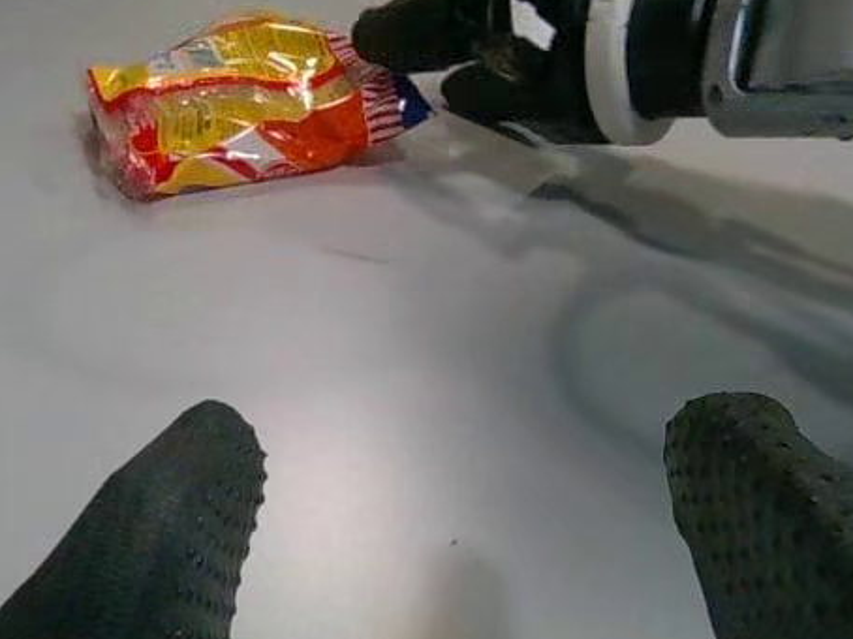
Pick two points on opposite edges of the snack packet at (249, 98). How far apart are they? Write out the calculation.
Physical size: about 10.3 cm
Edges: (97, 128), (390, 72)
Size in pixels = sqrt((390 - 97)^2 + (128 - 72)^2) = 298 px
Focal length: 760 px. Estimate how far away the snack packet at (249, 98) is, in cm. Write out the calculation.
Depth = focal length * physical size / size in pixels = 760 * 10.3 / 298 = 26.3 cm
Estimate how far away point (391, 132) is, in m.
0.270
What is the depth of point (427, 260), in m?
0.224
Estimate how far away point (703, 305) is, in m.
0.212
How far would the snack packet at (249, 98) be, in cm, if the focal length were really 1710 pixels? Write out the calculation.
Depth = focal length * physical size / size in pixels = 1710 * 10.3 / 298 = 59.1 cm
